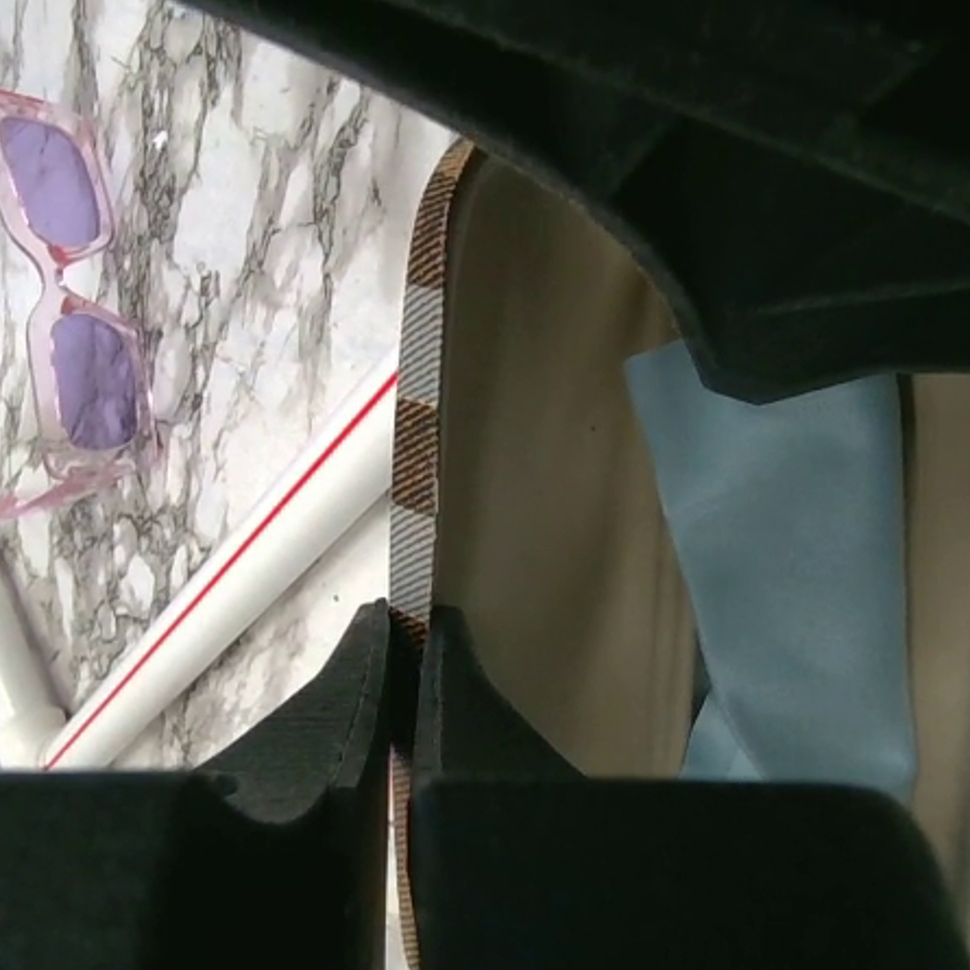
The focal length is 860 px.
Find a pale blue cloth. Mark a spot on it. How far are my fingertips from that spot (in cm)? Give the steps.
Where the fingertips would meet: at (415, 624), depth ≈ 14.9 cm
Pale blue cloth: at (779, 493), depth ≈ 14.9 cm
Ahead = object depth - fingertip depth = 14.9 - 14.9 = 0.0 cm
Right of the fingertips ≈ 6.4 cm
Down from the fingertips ≈ -2.3 cm
Straight-line distance = √(ahead² + right² + down²) = √(0.0² + 6.4² + (-2.3)²) = 6.8 cm
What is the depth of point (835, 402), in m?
0.142
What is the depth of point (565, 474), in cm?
15.5
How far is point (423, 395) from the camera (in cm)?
12.5
